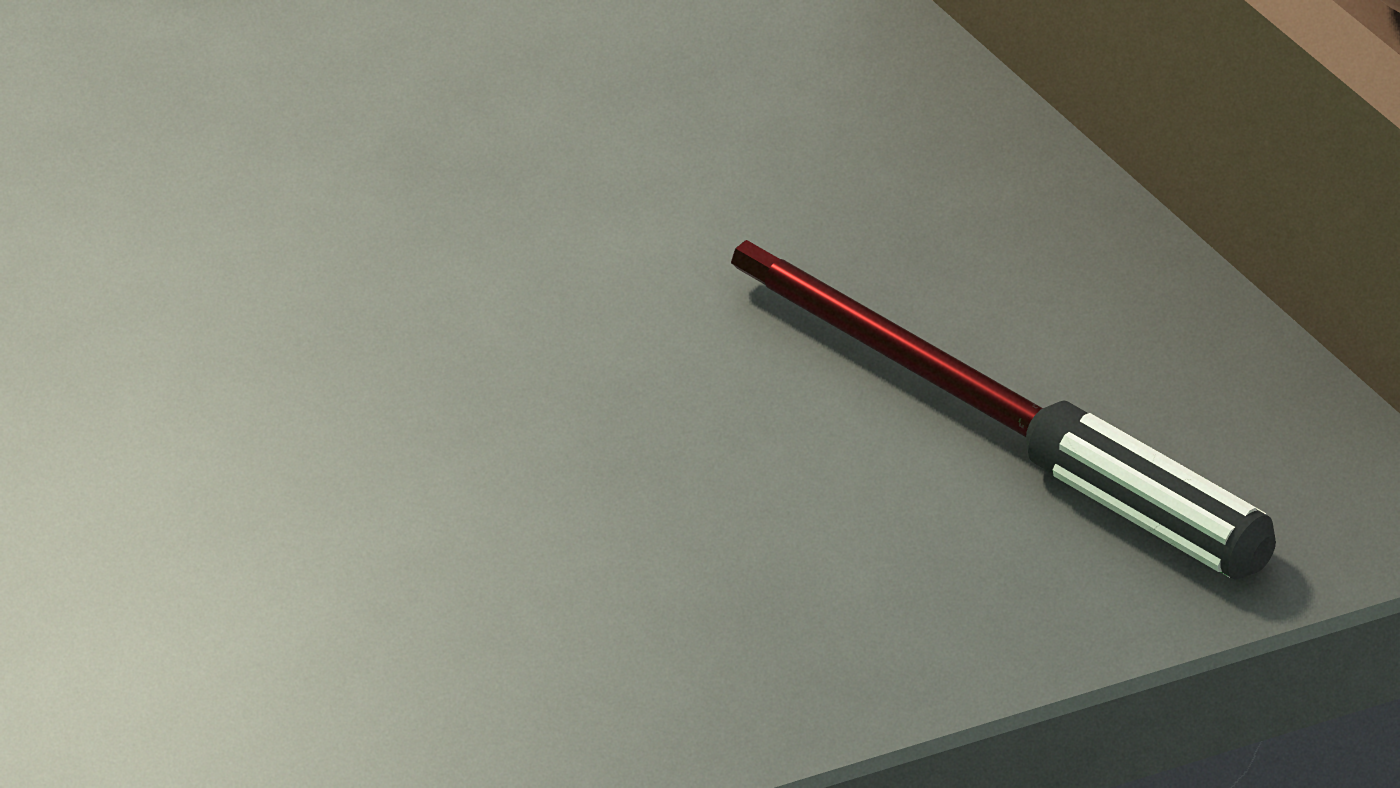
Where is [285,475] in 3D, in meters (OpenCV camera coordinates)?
(-0.085, 0.017, 1.009)

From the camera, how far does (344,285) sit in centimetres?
104.7

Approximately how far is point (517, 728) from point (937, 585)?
8.9 centimetres

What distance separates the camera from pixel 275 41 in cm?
110.5

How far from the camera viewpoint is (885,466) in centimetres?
99.9

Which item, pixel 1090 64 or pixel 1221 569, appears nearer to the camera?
pixel 1221 569

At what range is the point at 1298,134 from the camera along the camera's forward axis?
38.77 inches

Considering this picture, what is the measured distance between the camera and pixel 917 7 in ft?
3.60

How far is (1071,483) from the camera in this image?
983 mm

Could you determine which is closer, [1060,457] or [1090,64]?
[1060,457]

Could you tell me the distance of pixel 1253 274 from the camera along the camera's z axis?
3.371 ft

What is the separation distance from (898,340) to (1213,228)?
0.07 metres

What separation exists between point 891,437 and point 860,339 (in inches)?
0.92

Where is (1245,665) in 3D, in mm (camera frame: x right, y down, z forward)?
(106, 53, 960)

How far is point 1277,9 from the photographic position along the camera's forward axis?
977mm

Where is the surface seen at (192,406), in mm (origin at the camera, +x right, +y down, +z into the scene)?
(-106, 3, 1025)

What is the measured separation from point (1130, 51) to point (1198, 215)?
38 millimetres

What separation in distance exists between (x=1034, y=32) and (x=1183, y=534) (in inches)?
5.71

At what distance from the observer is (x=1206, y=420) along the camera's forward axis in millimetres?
1002
